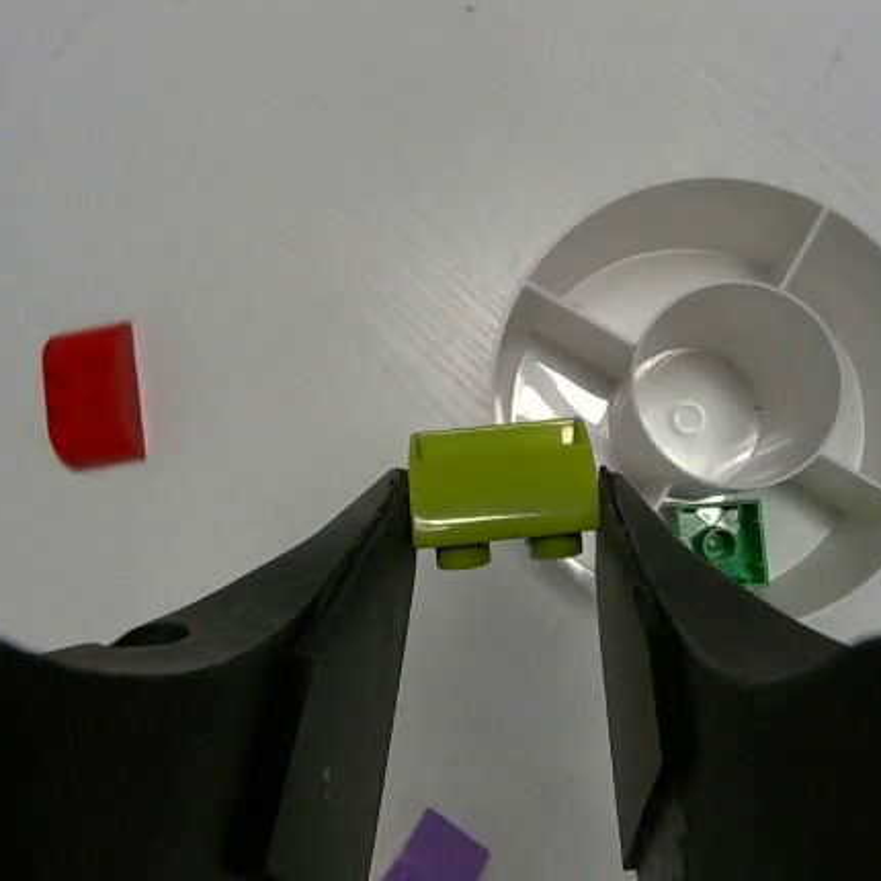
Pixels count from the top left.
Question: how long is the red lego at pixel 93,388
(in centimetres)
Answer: about 5.8cm

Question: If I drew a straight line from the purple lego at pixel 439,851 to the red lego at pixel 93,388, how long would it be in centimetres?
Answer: about 23.8cm

